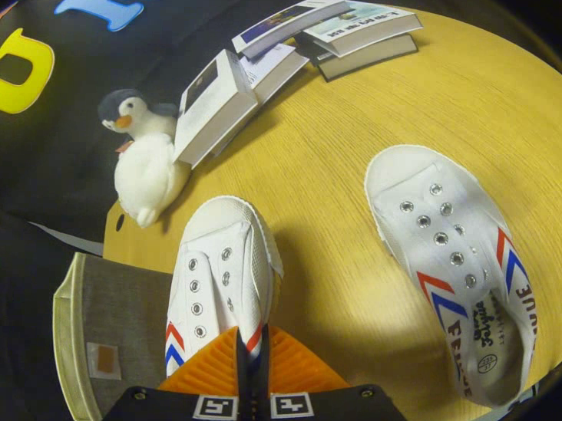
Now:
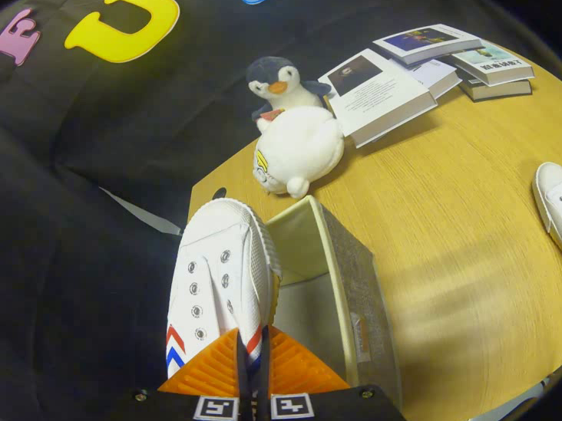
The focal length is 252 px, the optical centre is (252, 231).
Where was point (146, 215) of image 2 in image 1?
[81, 242]
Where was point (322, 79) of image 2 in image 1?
[183, 94]
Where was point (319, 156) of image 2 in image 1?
[154, 186]
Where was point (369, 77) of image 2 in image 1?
[207, 86]
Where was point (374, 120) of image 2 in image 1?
[193, 138]
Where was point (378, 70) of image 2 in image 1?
[216, 75]
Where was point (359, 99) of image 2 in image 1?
[191, 115]
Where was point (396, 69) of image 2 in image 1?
[229, 69]
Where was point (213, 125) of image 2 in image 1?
[108, 153]
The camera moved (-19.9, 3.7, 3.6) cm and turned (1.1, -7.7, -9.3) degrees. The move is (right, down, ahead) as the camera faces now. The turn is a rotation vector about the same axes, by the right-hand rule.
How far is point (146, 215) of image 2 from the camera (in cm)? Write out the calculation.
Same point in image 1: (81, 242)
Lens distortion: too large to triangulate
Depth by eye ≈ 101.7 cm
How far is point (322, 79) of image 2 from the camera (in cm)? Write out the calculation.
Same point in image 1: (183, 94)
Lens distortion: too large to triangulate
Depth by eye ≈ 48.3 cm
